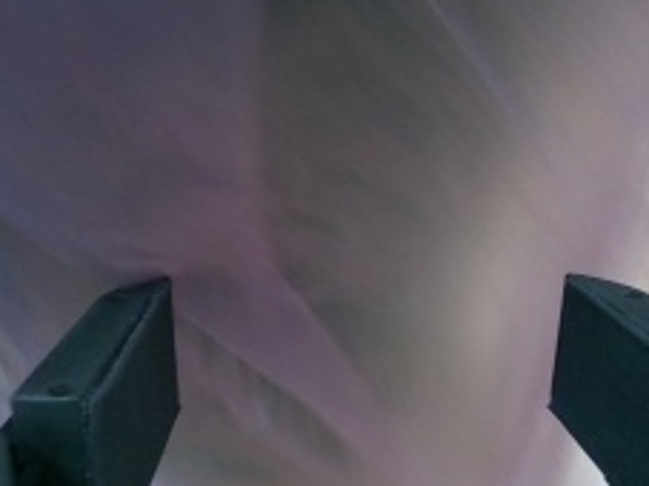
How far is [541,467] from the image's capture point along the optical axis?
20.0cm

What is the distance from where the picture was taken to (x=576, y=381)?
93 millimetres

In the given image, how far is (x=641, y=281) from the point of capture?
26.3cm

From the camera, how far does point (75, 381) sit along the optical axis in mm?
70

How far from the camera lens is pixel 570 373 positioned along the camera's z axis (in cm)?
9.5

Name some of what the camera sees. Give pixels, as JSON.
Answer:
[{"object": "pink bag", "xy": [310, 215]}]

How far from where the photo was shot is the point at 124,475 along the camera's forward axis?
0.243 feet

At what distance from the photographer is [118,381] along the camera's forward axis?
2.94 inches

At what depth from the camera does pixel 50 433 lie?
2.60 inches
